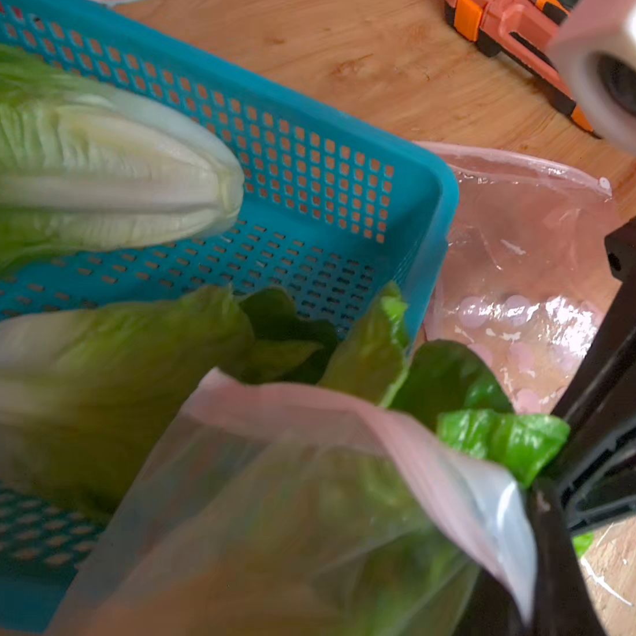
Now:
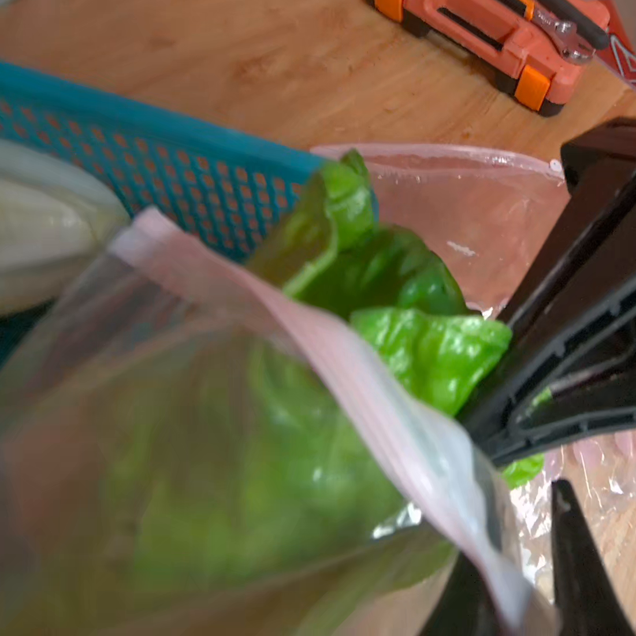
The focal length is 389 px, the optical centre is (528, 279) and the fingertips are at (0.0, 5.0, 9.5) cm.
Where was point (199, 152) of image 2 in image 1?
[314, 130]
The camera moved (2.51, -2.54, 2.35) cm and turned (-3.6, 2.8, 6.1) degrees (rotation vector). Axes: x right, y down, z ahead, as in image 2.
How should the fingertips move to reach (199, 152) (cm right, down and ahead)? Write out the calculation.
In image 1: (314, 130)
Lens distortion: small
Corrected for the turn = (314, 130) rotated by (3.6, -2.8, -6.1) degrees = (266, 123)
Disparity in x = 266 - 199 = 67 px
Pixels from centre = 266 - 528 = -262 px
Depth = (focal length * move right - pixels from centre * move ahead) / disparity = (389 * 2.51 - (-262) * 2.35) / 67 = (976.39 - (-615.7)) / 67 = 1592.09 / 67 = 23.8 cm
Right of the camera ≈ -20.2 cm
Down from the camera ≈ -7.2 cm
Offset = (right, down, depth) - fingertips = (-20.2, -7.2, 23.8) - (0.0, 5.0, 9.5) = (-20.2, -12.2, 14.3) cm
Between the fingers? no
